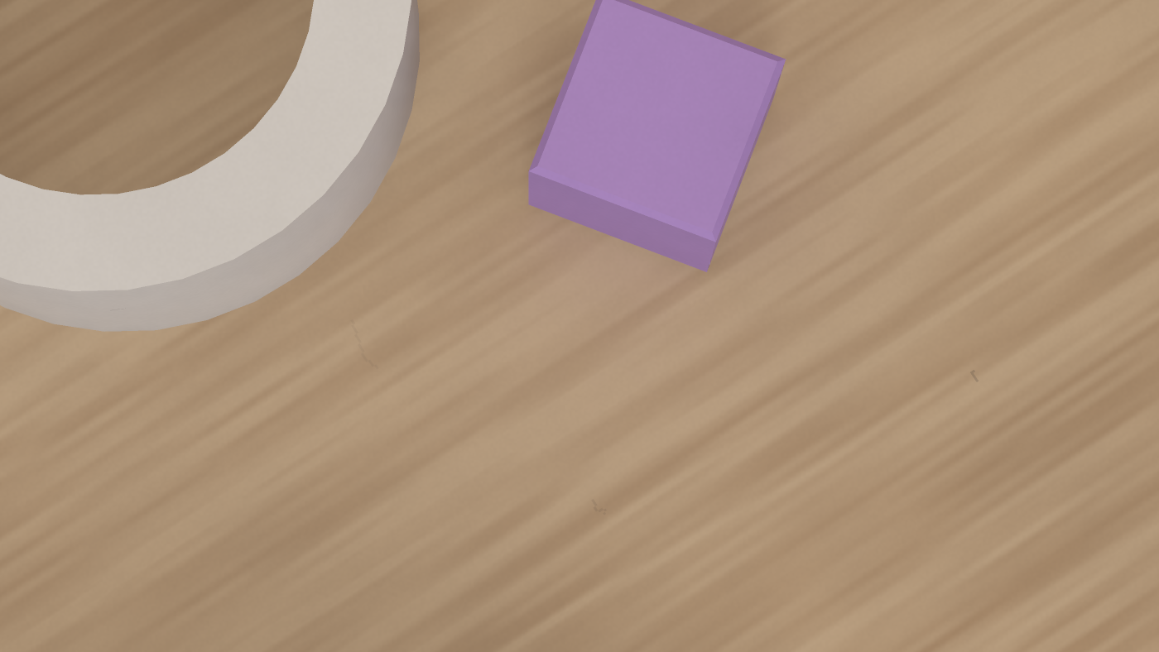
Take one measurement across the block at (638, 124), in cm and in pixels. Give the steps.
Real size ≈ 3.6 cm
Edges: (559, 94), (746, 165)
Size in pixels = √((746 − 559)² + (165 − 94)²) = 200 px
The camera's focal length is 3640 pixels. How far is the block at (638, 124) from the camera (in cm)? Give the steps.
Depth = focal length × real size ÷ size in pixels = 3640 × 3.6 ÷ 200 = 65.5 cm
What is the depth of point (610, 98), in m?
0.648
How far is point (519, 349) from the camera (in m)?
0.677
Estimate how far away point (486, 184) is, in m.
0.682
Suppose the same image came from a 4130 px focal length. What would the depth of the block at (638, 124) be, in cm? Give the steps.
Depth = focal length × real size ÷ size in pixels = 4130 × 3.6 ÷ 200 = 74.3 cm
